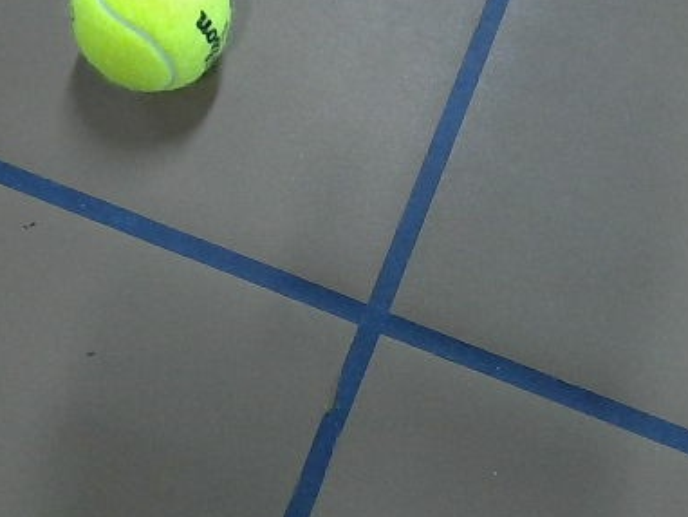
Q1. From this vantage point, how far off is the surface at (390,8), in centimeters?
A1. 39.5 centimeters.

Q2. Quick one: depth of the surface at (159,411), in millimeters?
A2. 358 millimeters.

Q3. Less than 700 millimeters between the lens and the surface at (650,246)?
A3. Yes.

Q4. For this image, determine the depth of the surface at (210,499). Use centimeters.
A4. 35.3 centimeters.

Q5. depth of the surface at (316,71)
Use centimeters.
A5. 38.8 centimeters.

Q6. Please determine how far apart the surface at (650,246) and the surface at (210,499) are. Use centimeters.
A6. 22.4 centimeters.

